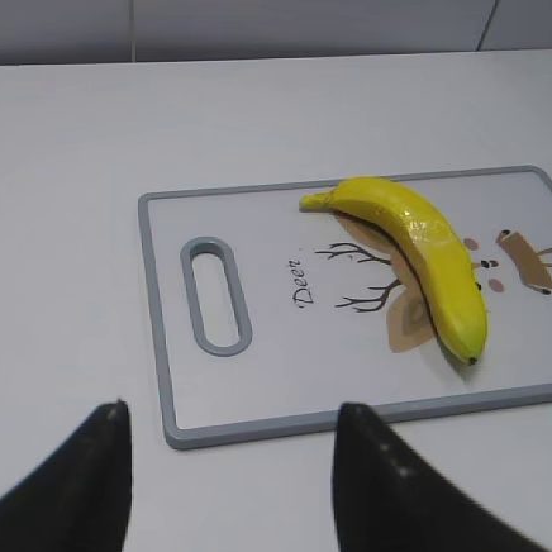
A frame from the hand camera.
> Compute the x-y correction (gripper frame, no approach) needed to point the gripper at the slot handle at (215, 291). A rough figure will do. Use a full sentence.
In the tool frame, pointing the fingers straight at the slot handle at (215, 291) calls for a shift of 1 centimeter left and 9 centimeters down.
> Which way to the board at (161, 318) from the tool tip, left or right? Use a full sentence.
To reach the board at (161, 318), the hand has to go left.
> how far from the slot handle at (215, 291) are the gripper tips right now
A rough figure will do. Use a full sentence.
From the end effector fingertips to the slot handle at (215, 291) it is 33 centimeters.
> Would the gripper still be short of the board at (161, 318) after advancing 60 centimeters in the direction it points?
No
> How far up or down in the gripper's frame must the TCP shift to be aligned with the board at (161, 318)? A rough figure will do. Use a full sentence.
The gripper's vertical error to the board at (161, 318), expressed in its own frame, is 10 centimeters down.
